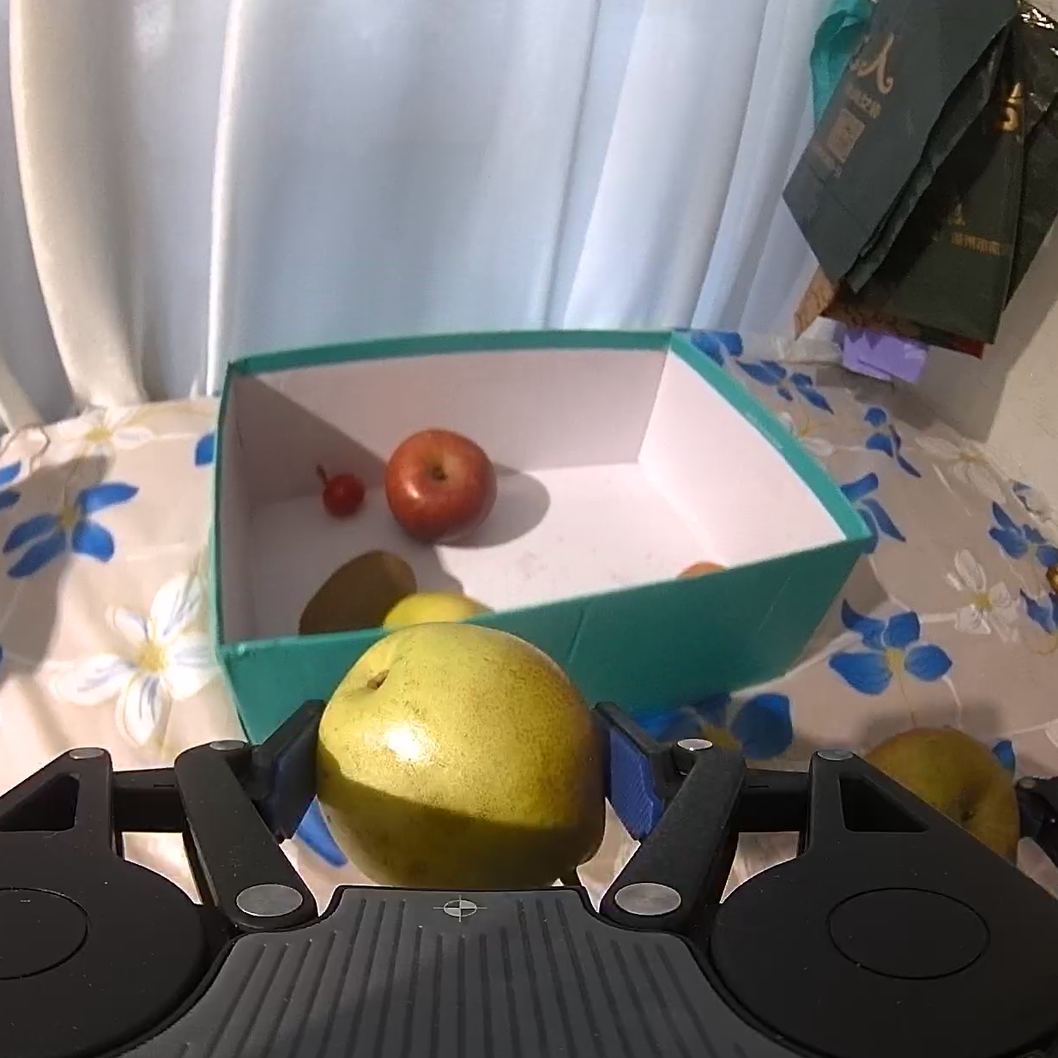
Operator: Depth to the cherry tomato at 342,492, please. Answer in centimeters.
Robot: Roughly 38.7 cm.
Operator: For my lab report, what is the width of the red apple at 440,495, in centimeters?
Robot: Probably around 6.4 cm.
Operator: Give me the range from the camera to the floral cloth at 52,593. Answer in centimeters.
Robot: Maybe 33.9 cm.
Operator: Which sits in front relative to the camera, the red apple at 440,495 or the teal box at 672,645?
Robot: Pretty sure it's the teal box.
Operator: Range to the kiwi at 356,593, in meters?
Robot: 0.309 m, roughly.
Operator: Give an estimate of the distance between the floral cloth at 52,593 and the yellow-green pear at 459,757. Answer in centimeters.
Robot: Just about 34.2 cm.
